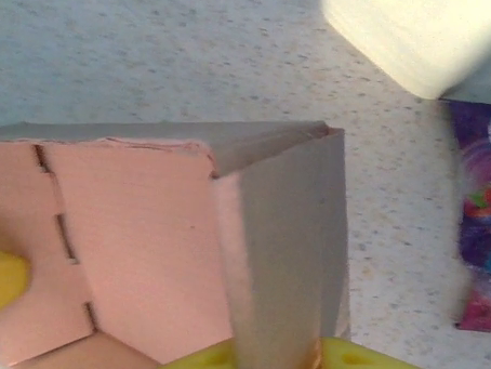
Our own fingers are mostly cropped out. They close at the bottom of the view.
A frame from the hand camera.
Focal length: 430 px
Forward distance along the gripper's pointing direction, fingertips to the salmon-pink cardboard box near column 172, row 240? Measured along the approach axis, the fingertips are short of the salmon-pink cardboard box by 2.3 in.
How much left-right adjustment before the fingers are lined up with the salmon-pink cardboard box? Relative to the jaws, the side-to-side position of the salmon-pink cardboard box is 1.5 in left.
